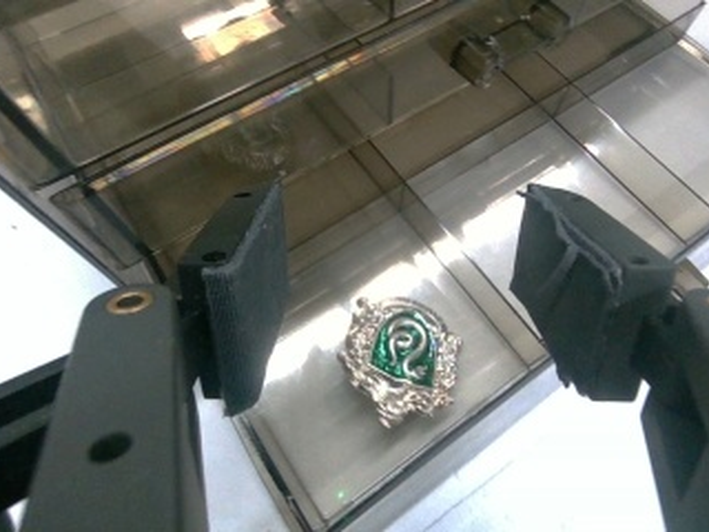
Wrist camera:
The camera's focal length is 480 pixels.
Depth-wise, pixel 630,508 or the box near 621,123: which comes first?
Pixel 630,508.
Give me the depth of pixel 446,38.
0.117 m.
What depth does the camera see pixel 18,269 at?
0.160 m.
Compared with pixel 601,69, is pixel 382,369 farther from the camera?
Nope.
How far off is pixel 165,78 from whoever took this picture?
0.085 m.
How far would I have to move to get from pixel 605,420 to the box near 621,123 in a straight line?
0.112 m.
Estimate the camera's range to pixel 605,420.
0.135 m.
